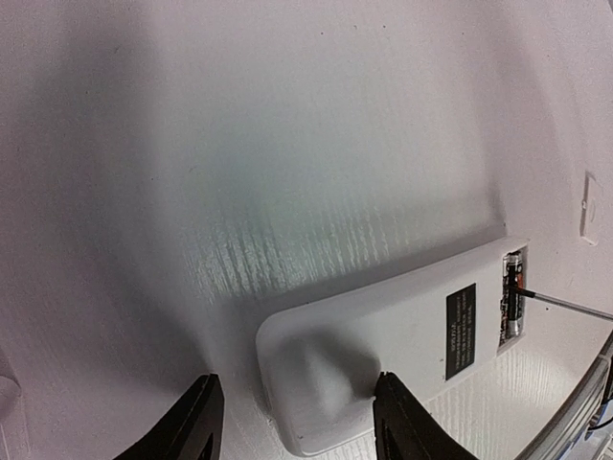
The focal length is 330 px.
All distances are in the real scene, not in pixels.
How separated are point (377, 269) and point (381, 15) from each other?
0.098 metres

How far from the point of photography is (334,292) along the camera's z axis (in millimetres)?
108

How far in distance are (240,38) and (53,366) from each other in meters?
0.120

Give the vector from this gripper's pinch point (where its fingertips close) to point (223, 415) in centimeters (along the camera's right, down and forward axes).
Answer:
(-2.4, 1.1, 0.1)

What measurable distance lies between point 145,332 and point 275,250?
0.156 feet

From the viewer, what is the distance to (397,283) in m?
0.102

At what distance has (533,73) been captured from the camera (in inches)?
5.84

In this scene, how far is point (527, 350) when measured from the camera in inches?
6.41

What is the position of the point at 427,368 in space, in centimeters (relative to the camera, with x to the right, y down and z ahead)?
(4.7, 5.2, 10.4)

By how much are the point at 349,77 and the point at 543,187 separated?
0.456 ft

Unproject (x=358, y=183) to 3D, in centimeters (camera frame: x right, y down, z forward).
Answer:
(2.1, -1.4, 10.8)

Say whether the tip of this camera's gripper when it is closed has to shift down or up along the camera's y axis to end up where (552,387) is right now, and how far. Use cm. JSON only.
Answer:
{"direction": "down", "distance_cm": 8.5}

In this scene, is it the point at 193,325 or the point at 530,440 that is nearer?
the point at 193,325

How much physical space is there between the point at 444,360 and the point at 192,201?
0.104 metres

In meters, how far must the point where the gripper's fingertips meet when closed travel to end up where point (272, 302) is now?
0.030

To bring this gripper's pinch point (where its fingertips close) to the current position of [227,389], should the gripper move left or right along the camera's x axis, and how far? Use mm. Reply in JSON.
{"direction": "left", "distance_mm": 23}

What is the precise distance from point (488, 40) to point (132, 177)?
0.174 meters

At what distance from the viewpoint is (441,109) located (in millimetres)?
120

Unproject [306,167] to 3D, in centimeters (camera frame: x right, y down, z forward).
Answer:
(0.3, -1.8, 10.1)

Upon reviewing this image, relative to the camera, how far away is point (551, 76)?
0.158 m

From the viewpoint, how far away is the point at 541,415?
0.194m

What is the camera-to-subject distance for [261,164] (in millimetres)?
96

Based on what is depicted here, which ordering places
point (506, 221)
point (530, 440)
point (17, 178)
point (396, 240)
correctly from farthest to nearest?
point (530, 440), point (506, 221), point (396, 240), point (17, 178)

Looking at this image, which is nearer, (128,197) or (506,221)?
(128,197)

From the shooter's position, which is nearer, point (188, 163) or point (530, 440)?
point (188, 163)

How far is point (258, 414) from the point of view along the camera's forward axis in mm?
101

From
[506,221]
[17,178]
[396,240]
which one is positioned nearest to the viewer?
[17,178]
